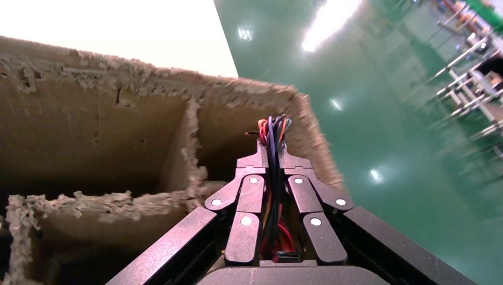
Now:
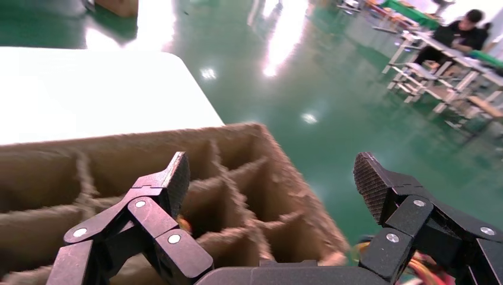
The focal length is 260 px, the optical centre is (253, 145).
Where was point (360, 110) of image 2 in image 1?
[398, 111]
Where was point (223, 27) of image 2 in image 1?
out of view
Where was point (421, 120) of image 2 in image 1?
[461, 137]
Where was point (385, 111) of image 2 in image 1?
[425, 119]
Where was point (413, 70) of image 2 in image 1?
[475, 79]
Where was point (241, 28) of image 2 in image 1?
out of view
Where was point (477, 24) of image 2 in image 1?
out of view
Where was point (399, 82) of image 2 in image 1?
[451, 90]
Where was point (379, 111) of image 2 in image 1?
[419, 117]
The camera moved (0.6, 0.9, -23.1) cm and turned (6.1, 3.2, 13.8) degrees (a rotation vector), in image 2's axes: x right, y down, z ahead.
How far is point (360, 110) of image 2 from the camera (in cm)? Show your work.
Match in image 1: (398, 111)
Lens distortion: small
Without the rotation = (398, 111) rotated by (-6.1, -3.2, -13.8) degrees = (369, 109)
Parallax in x = 369 - 360 = 9 px, too small to triangulate
Depth by eye ≈ 305.3 cm
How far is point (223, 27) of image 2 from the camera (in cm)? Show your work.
Match in image 1: out of view, so can't triangulate
Depth by eye ≈ 340.5 cm
